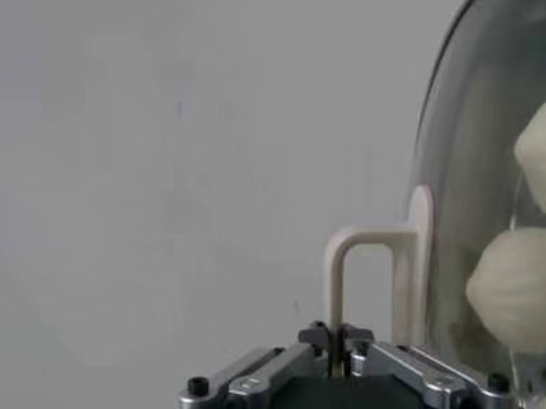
The estimated distance from the surface at (201, 102) to the surface at (55, 255) is 249 mm.
The real-world distance between the surface at (491, 256) and the surface at (236, 295) is approximately 331 mm.
Seen from the camera, the surface at (201, 102) lies at a depth of 532 mm.
In the comparison between the surface at (321, 14) and the surface at (491, 256), the closer to the camera is the surface at (491, 256).
